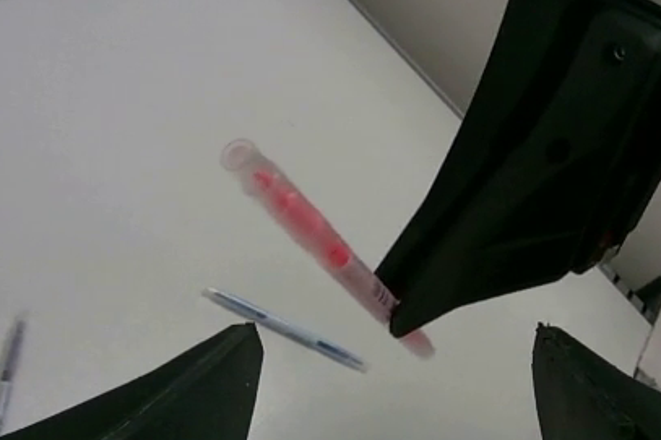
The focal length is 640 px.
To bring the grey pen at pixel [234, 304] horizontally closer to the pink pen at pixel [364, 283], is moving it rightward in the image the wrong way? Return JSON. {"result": "no"}
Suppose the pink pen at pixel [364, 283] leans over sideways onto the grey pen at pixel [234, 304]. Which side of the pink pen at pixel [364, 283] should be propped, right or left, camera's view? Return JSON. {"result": "left"}
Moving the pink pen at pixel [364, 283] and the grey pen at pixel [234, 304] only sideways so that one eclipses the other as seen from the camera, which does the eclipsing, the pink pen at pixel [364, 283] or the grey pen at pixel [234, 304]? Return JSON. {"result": "the pink pen"}
